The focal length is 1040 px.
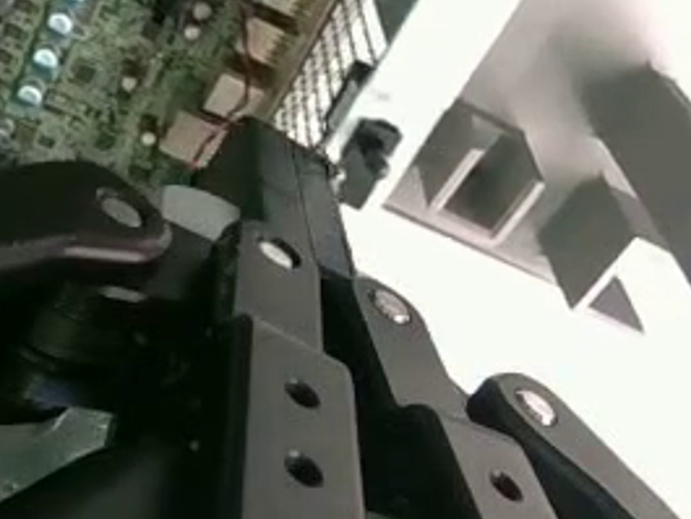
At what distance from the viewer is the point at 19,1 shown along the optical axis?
332 mm

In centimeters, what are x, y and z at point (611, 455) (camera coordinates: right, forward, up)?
(2.8, 11.7, -2.1)

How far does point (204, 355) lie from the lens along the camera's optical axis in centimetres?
10.1

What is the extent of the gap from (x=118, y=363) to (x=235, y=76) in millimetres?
230

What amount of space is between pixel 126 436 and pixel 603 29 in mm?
304

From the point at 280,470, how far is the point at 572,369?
1.301 feet

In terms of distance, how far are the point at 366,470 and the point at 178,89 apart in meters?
0.268

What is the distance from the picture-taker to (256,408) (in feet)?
0.284

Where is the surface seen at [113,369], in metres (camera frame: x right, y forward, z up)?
(-0.025, 0.108, -0.012)

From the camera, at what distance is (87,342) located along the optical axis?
105 millimetres

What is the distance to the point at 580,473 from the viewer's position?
0.365 ft

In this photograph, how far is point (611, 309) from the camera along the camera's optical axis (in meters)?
0.403

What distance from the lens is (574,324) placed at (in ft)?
1.476

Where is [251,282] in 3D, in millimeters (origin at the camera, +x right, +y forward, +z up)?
(-10, 110, -2)

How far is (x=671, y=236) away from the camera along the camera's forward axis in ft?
1.085

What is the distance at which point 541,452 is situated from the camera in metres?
0.113

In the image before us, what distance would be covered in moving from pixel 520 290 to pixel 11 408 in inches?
13.82
